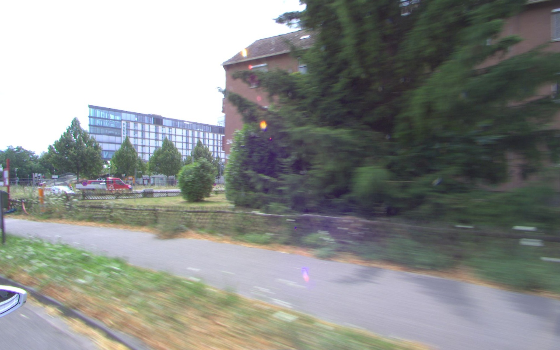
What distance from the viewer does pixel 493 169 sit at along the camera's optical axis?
328 inches

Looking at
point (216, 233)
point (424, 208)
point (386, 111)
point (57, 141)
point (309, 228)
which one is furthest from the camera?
point (57, 141)

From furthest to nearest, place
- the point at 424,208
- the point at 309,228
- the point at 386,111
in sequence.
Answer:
the point at 386,111
the point at 424,208
the point at 309,228

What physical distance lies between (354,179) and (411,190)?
1.55 m

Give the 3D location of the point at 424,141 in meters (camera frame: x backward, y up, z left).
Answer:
(-7.68, 0.99, -3.86)

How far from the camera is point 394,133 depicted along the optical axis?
835 centimetres

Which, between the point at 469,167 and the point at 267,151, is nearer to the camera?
the point at 469,167

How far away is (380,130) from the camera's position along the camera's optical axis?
9.08m

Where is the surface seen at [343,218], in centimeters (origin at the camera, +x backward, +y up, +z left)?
(-653, -83, -144)

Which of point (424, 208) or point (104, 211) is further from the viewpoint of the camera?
point (104, 211)

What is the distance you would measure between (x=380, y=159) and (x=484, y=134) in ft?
10.0

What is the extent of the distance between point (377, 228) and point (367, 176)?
95cm

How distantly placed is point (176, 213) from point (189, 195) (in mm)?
8925

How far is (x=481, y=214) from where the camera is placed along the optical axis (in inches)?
207

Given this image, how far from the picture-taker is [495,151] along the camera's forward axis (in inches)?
304

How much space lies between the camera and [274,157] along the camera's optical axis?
12.6m

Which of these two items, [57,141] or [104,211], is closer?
[104,211]

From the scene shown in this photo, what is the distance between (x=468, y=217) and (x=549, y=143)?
12.2ft

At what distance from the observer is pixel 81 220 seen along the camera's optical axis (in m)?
10.2

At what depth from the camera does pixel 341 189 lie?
680 cm

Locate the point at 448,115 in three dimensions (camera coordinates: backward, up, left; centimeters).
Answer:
(-585, 128, -344)

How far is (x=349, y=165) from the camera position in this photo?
5986 millimetres

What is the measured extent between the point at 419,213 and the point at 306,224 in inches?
105
